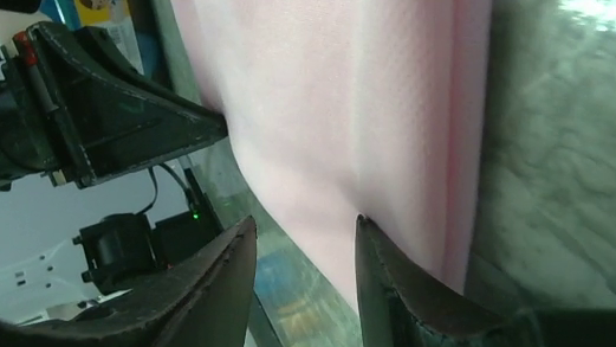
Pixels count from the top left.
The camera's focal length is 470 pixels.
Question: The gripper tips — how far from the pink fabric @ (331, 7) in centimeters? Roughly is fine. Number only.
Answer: 7

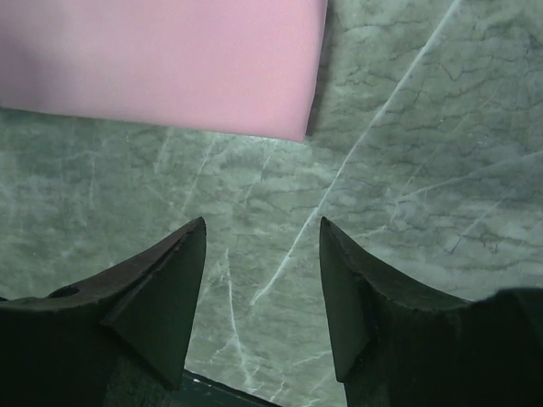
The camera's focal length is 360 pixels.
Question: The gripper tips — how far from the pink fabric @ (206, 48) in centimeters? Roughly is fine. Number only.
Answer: 10

